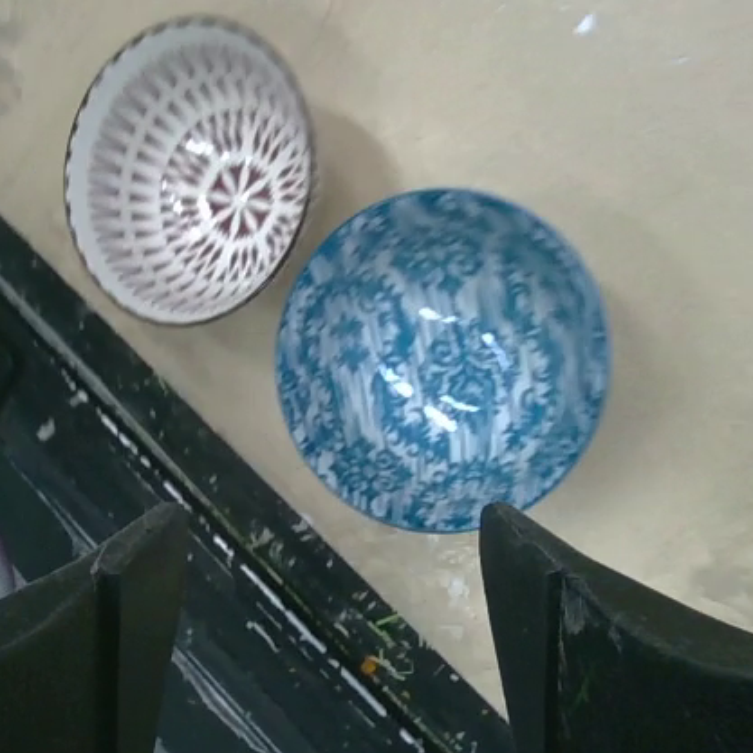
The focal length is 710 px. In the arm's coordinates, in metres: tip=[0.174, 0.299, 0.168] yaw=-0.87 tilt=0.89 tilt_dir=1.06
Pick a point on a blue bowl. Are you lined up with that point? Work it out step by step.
Blue bowl: pixel (443, 342)
Going straight down, the gripper lands at: (474, 456)
Offset right in the picture ≈ -0.015 m
Offset up in the picture ≈ 0.046 m
Picture right, in the arm's axes = (cos(yaw), sin(yaw)) = (cos(-0.87), sin(-0.87)) = (0.645, -0.764)
Picture up, in the arm's axes = (-sin(yaw), cos(yaw)) = (0.764, 0.645)
Move = offset right × picture right + offset up × picture up = -0.015 × (0.645, -0.764) + 0.046 × (0.764, 0.645) = (0.025, 0.041) m
Target = tip + move = (0.174, 0.299) + (0.025, 0.041) = (0.199, 0.340) m
Distance to move = √(0.025² + 0.041²) = 0.048 m
Lined up (within 0.02 m)? 0.048 ≥ 0.02, so no
